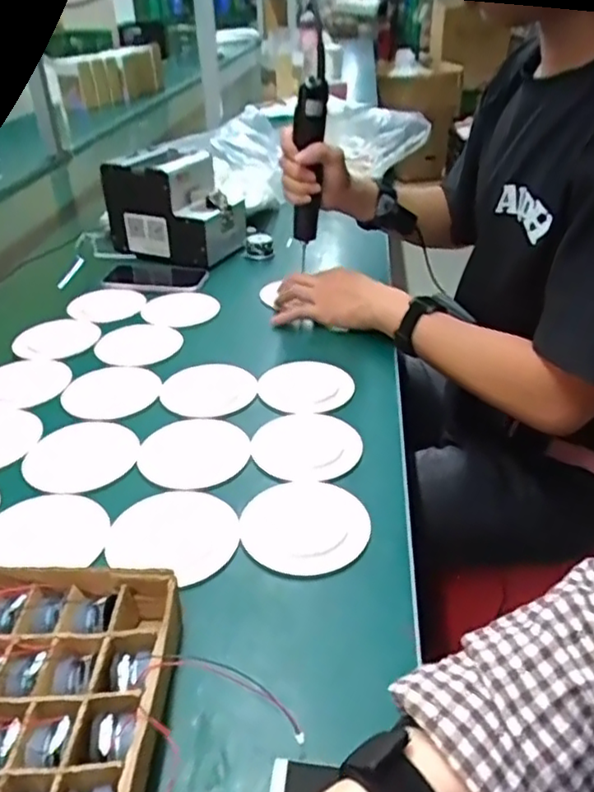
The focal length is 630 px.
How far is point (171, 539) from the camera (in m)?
0.51
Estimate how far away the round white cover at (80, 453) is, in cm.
59.2
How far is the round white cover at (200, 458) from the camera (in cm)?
59.9
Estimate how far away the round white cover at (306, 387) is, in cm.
68.9
